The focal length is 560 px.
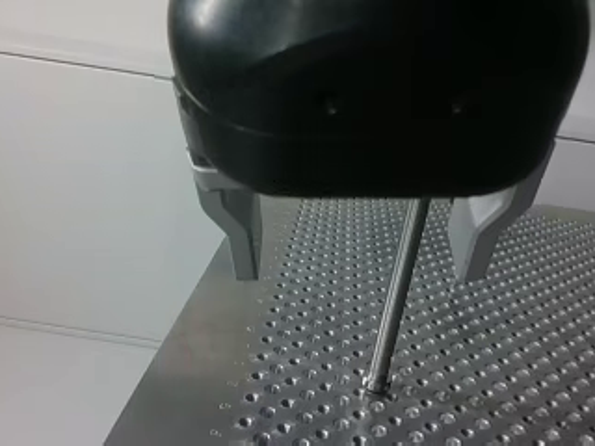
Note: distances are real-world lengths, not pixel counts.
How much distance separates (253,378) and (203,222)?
1.019 meters

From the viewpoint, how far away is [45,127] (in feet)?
4.194

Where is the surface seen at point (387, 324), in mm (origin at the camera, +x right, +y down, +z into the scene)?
(51, 57, 315)

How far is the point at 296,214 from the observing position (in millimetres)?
600

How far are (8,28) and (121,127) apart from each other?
44.6 centimetres

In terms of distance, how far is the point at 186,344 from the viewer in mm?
351

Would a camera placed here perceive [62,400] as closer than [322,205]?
No

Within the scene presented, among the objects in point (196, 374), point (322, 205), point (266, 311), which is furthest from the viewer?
point (322, 205)

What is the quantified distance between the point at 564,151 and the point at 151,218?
3.048 feet

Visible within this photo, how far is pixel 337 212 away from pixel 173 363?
32.7cm

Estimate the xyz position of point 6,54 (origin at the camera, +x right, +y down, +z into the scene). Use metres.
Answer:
(-0.613, -0.355, 1.230)

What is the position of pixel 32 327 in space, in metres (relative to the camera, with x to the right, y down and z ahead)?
(-0.681, 0.271, 1.477)

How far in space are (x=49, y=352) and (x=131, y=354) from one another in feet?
0.627

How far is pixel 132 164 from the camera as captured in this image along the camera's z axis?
1291 mm

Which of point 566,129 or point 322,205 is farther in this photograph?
point 566,129

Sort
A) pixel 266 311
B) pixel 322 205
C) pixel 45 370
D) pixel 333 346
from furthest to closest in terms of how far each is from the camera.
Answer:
pixel 45 370 → pixel 322 205 → pixel 266 311 → pixel 333 346

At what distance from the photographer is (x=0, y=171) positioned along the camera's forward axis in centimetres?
133.0

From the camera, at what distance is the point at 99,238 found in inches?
53.95

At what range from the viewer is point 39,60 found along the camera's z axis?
1226 millimetres

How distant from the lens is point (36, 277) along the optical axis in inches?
56.10

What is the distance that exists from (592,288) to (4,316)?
1.418 meters

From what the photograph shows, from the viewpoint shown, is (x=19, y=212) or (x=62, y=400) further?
(x=19, y=212)

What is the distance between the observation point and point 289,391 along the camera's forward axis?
0.320 meters
